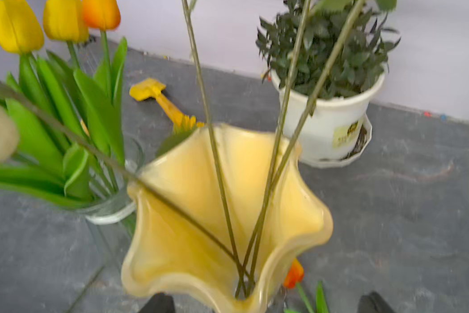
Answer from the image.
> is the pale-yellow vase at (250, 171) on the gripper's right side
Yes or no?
no
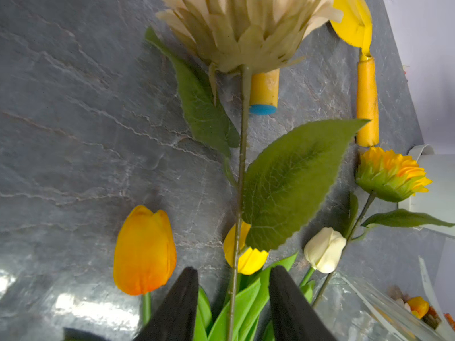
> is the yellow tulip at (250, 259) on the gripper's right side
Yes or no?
yes
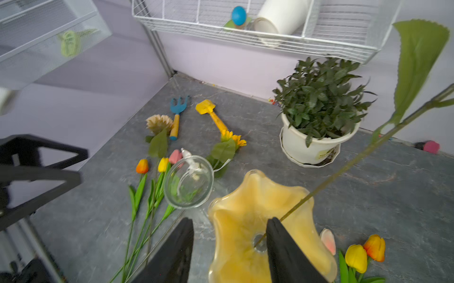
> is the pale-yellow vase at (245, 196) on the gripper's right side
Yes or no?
yes
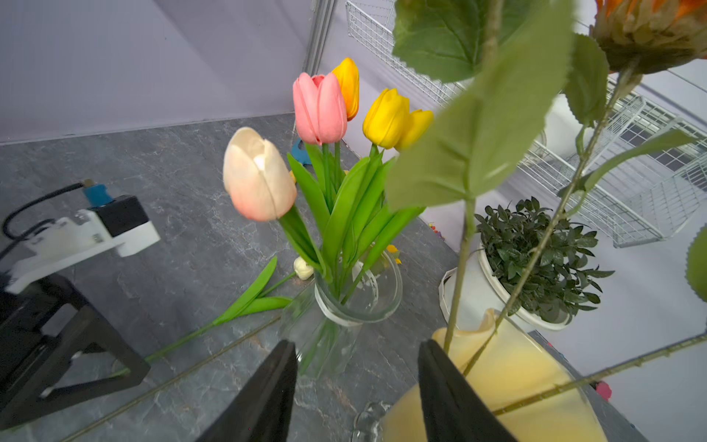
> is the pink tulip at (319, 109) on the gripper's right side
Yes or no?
no
